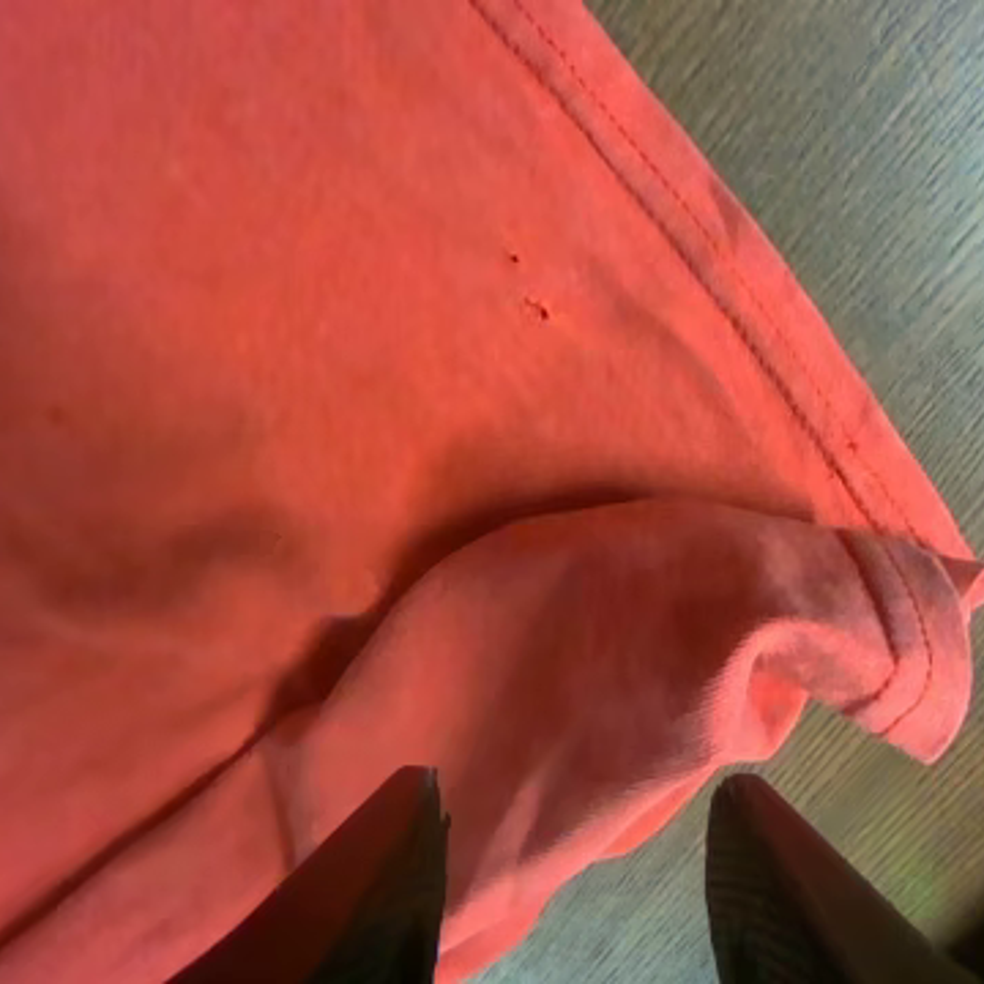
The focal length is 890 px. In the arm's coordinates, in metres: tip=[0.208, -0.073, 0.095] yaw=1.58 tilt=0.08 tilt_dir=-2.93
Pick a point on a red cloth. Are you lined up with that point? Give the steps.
Red cloth: pixel (274, 364)
Going straight down, the gripper lands at: (583, 525)
Gap right in the picture ≈ -0.066 m
Gap up in the picture ≈ 0.026 m
Picture right, in the arm's axes = (cos(yaw), sin(yaw)) = (cos(1.58), sin(1.58)) = (-0.009, 1.000)
Picture up, in the arm's axes = (-sin(yaw), cos(yaw)) = (-1.000, -0.009)
Move = gap right * picture right + gap up * picture up = -0.066 * (-0.009, 1.000) + 0.026 * (-1.000, -0.009) = (-0.025, -0.066) m
New position = tip + move = (0.208, -0.073) + (-0.025, -0.066) = (0.183, -0.139) m
Length of the move = sqrt((-0.025)^2 + (-0.066)^2) = 0.071 m
Lined up (within 0.02 m)? 0.071 >= 0.02, so no
